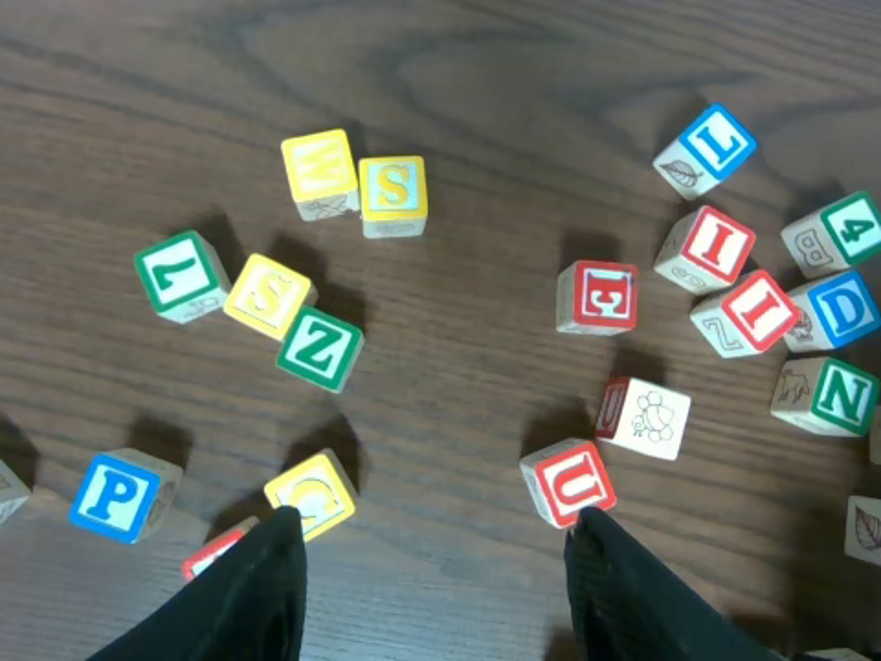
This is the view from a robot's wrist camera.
- How big is the gap between the gripper tips and the yellow block at column 311, row 487? No need to be exact. Tell me briefly.
- I'd put it at 17cm.
- Would the gripper have to move left or right to meet the blue-lettered cube at column 834, row 300? Tell me briefly.
- Right, that's it.
- how far is the blue-lettered cube at column 834, row 300 in front of gripper along the direction its pointing
No need to be exact. Tell me briefly.
- 19cm in the pointing direction.
